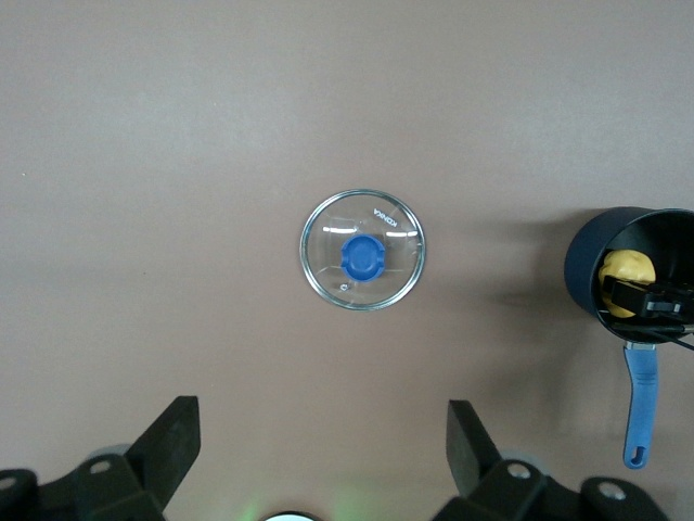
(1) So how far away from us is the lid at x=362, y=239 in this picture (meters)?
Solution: Depth: 0.527 meters.
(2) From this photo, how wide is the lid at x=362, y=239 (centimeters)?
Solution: Around 17.2 centimeters, I'd say.
